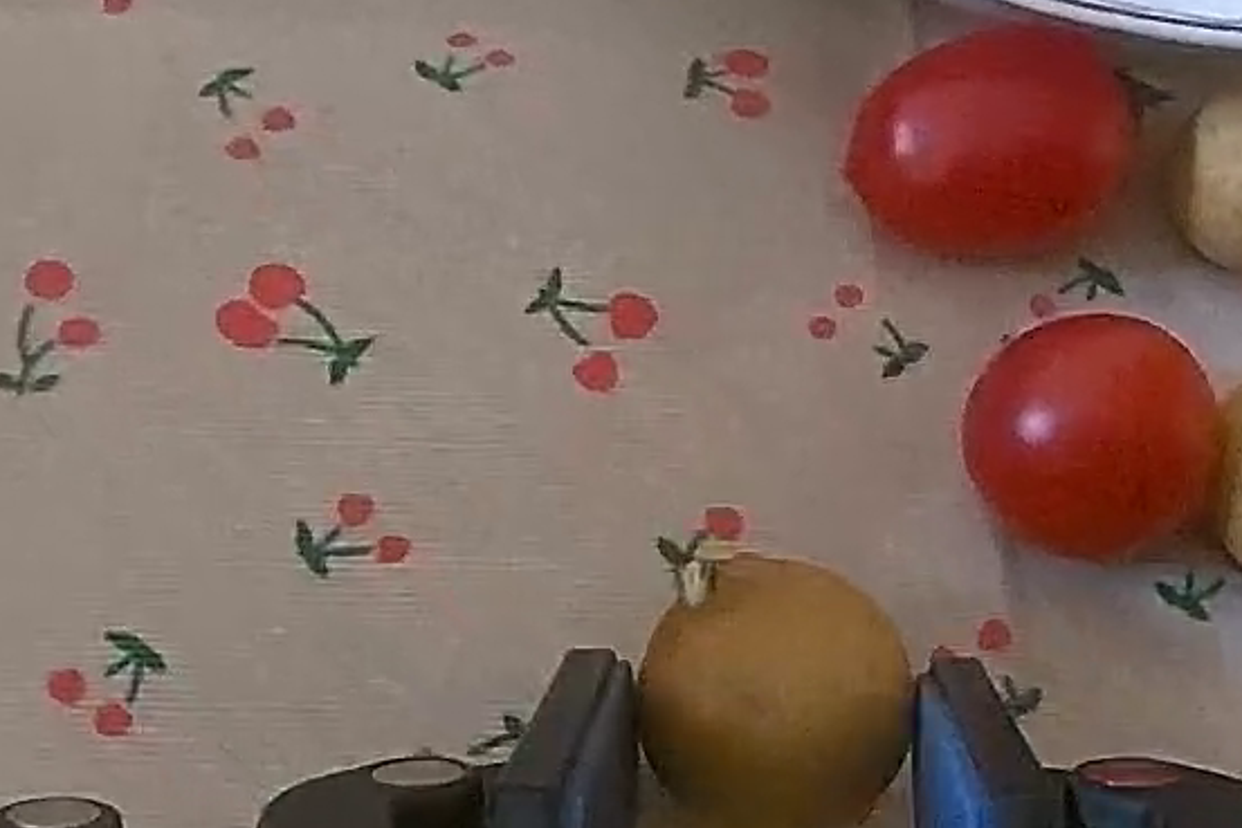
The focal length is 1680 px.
(1) Assuming the camera doesn't move, which way should the red tomato at (x=996, y=138) be pushed sideways so it sits in the horizontal centre of the image?
Solution: Left.
(2) In the frame, is the red tomato at (x=996, y=138) to the right or to the left of the pale brown fruit at (x=771, y=674)?
Solution: Right.
(3) Does the red tomato at (x=996, y=138) span less than 0.6 in in width?
Solution: Nope.
(4) Which vertical direction in the image is the pale brown fruit at (x=771, y=674) from the red tomato at (x=996, y=138)? Answer up or down.
Solution: Down.
